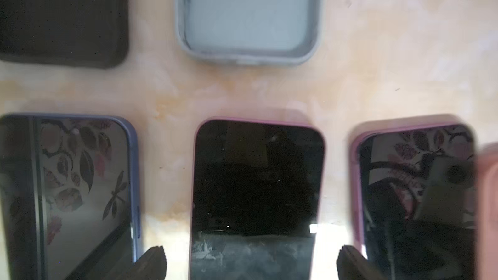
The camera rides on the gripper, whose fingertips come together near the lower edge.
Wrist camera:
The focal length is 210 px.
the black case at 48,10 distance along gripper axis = 62 mm
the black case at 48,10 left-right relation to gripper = left
